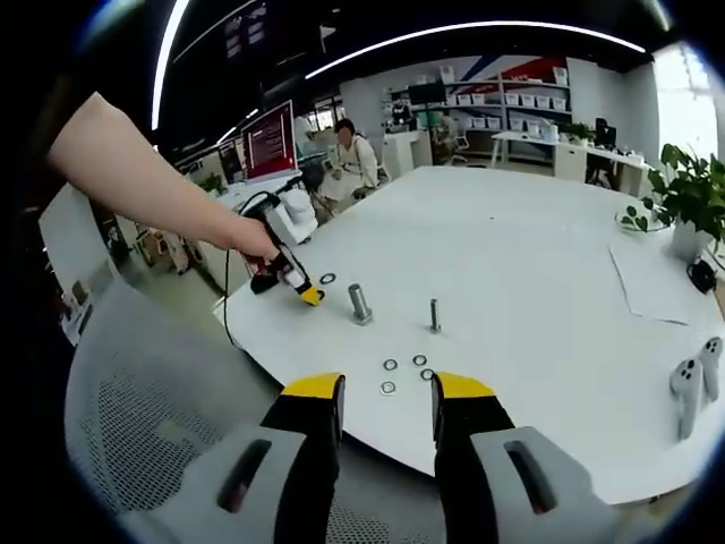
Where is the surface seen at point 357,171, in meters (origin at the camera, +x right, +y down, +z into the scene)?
(-0.220, -0.995, 2.262)

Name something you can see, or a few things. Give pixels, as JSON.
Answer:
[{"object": "potted green plant", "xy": [685, 198]}]

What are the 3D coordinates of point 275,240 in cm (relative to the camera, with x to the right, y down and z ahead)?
(-15.7, -4.5, 33.7)

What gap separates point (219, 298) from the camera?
1.916 m

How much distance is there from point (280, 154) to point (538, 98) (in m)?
5.111

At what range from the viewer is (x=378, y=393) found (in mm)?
271

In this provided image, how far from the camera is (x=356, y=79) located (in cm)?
443.2

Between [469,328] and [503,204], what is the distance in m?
0.495

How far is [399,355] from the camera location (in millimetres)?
315

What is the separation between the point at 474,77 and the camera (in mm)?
3558

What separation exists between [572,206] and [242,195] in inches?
43.34

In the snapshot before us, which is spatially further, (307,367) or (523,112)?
(523,112)

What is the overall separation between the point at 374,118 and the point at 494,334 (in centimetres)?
605.6

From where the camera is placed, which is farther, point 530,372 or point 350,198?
point 350,198

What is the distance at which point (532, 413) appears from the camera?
0.198 metres

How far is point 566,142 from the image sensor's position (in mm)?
2076

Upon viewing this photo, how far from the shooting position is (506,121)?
12.225 feet

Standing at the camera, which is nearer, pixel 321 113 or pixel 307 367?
pixel 307 367
